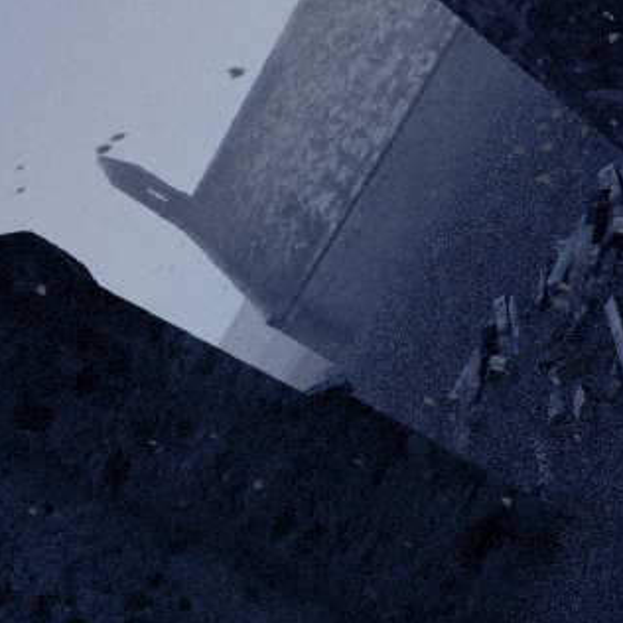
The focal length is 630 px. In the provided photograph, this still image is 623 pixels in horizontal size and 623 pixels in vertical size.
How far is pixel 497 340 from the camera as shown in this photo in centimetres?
779

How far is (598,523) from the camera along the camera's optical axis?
11.8 feet

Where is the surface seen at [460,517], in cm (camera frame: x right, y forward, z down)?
(97, 388, 134)

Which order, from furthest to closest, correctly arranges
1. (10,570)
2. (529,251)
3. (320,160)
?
(320,160)
(529,251)
(10,570)

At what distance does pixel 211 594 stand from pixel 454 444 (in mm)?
4342

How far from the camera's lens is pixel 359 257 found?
1006 inches

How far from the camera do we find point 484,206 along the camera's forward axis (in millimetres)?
14822

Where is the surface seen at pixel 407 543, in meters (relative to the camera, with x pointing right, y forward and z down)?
(0.61, 3.84, 1.48)

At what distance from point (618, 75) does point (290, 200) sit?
22884mm

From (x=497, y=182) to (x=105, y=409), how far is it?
40.6ft

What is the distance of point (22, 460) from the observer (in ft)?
12.0

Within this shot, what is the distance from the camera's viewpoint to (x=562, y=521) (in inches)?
144

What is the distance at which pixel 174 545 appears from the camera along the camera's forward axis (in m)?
3.58

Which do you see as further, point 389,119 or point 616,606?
point 389,119

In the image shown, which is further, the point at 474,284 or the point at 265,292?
the point at 265,292

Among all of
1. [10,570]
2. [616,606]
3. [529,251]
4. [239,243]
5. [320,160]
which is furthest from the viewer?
[239,243]

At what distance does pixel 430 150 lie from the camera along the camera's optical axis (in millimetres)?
24792

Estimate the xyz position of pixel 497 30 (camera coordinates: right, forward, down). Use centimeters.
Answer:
(167, 580, -241)

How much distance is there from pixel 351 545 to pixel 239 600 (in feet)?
2.56

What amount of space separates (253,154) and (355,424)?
88.8 ft

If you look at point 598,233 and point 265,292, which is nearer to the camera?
point 598,233

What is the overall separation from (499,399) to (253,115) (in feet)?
85.8

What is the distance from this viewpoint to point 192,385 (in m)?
3.81
